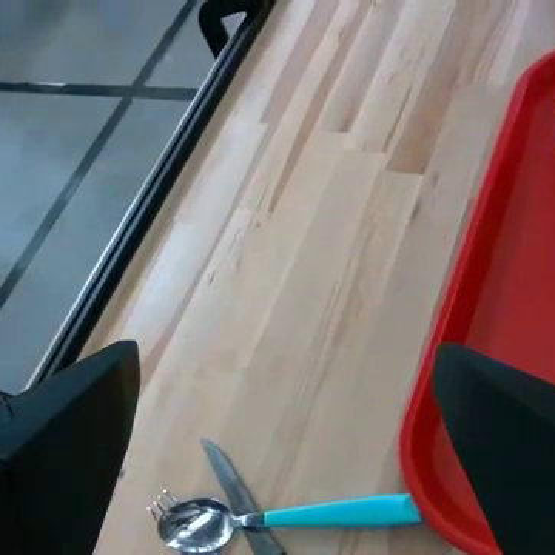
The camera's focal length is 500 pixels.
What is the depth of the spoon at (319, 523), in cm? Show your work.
Physical size ≈ 19.5 cm
Opposite edges: (157, 527), (415, 522)
Size in the image = √((415 - 157)² + (527 - 522)²) = 258 px
Distance = focal length × physical size / size in the image = 500 × 19.5 / 258 = 37.8 cm
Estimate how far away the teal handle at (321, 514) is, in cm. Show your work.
Physical size ≈ 10.9 cm
Opposite edges: (264, 518), (416, 508)
Size in the image = √((416 - 264)² + (518 - 508)²) = 152 px
Distance = focal length × physical size / size in the image = 500 × 10.9 / 152 = 35.9 cm
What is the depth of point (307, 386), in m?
0.417
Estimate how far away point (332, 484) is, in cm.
37.4
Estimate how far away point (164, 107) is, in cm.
215.1
